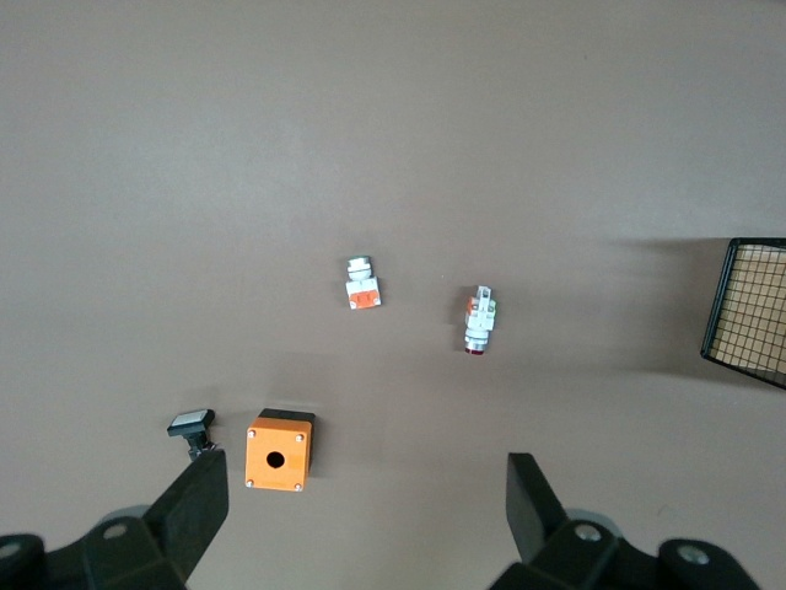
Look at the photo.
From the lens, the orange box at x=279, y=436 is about 57.2 centimeters away.
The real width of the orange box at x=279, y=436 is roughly 7.7 centimeters.
